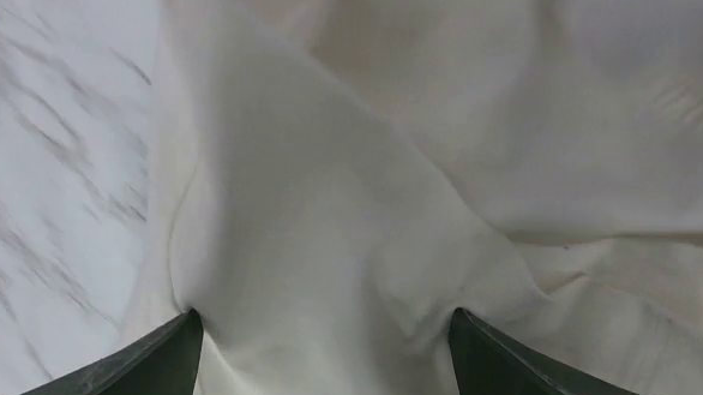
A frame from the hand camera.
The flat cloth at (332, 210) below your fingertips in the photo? no
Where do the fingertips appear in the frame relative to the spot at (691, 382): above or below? above
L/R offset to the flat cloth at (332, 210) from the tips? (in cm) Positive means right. 0.3
